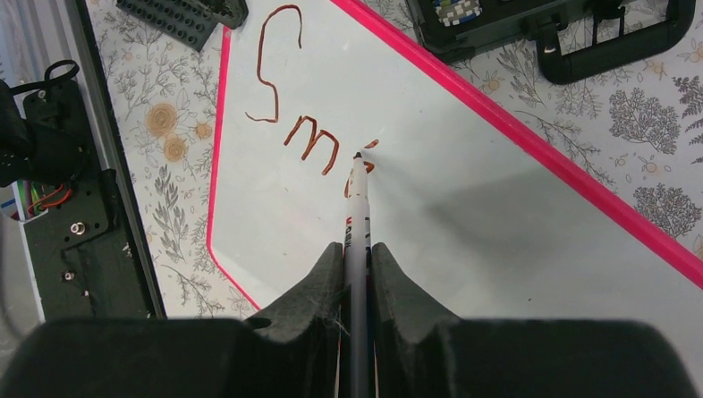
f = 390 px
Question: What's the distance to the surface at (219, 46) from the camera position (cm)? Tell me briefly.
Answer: In camera coordinates, the surface at (219, 46) has a depth of 44.8 centimetres.

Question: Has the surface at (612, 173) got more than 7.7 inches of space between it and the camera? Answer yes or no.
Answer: yes

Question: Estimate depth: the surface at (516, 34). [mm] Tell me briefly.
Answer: The depth of the surface at (516, 34) is 367 millimetres.

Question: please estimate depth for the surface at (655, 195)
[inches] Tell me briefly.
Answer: The distance from the camera to the surface at (655, 195) is 13.6 inches.

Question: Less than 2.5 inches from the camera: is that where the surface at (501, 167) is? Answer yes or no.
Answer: no

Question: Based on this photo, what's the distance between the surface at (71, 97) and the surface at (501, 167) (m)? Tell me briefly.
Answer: The Euclidean distance from the surface at (71, 97) to the surface at (501, 167) measures 0.513 metres.

